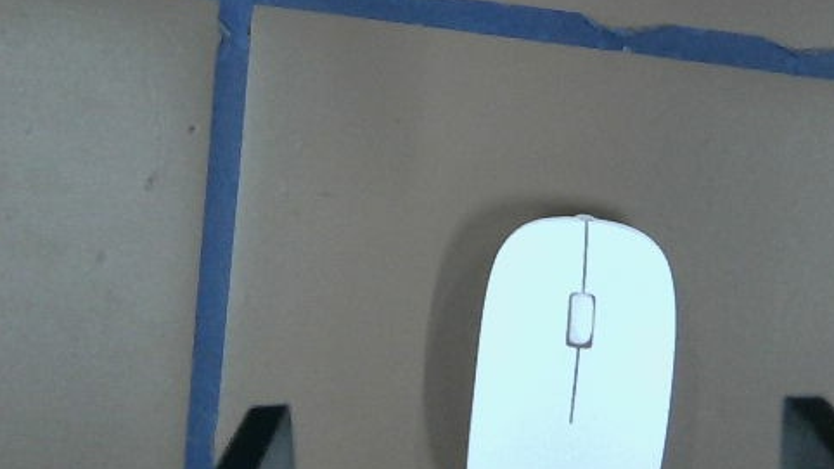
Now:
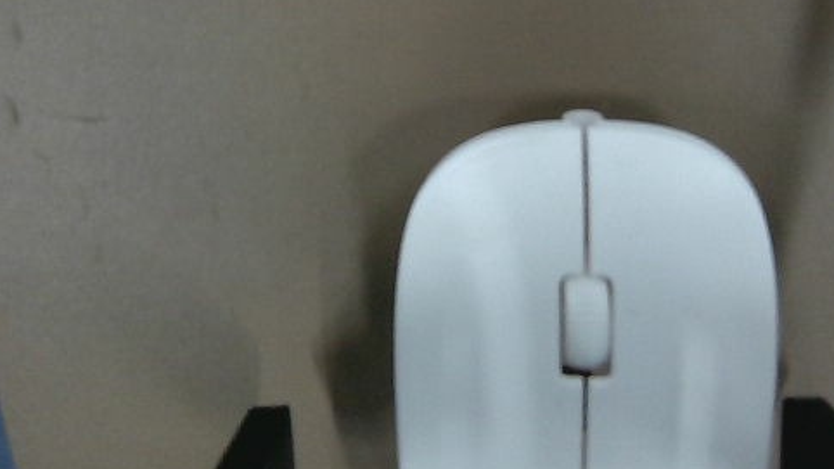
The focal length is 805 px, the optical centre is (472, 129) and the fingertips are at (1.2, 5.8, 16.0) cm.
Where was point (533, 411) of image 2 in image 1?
[549, 362]
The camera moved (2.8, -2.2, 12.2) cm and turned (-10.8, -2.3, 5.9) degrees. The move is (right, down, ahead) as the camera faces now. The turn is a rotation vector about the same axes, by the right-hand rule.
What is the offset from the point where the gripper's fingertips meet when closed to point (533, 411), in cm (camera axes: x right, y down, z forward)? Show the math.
In image 1: (549, 362)
Lens distortion: small
Without the rotation = (549, 362) rotated by (10.8, 2.3, -5.9) degrees = (594, 195)
Disparity in y = 195 - 411 = -216 px
Pixels from centre = 195 - 129 = 66 px
Depth = (focal length * move down - pixels from centre * move ahead) / disparity = (805 * (-2.2) - 66 * 12.2) / (-216) = (-1771 - 805.2) / (-216) = -2576.2 / (-216) = 11.9 cm
Right of the camera = (x - centre x) * depth / focal length = (533 - 472) * 11.9 / 805 = 0.9 cm
Down from the camera = (y - centre y) * depth / focal length = (411 - 129) * 11.9 / 805 = 4.2 cm
Offset = (right, down, depth) - fingertips = (0.9, 4.2, 11.9) - (1.2, 5.8, 16.0) = (-0.3, -1.6, -4.1) cm
Is that point where the fingertips would close? no
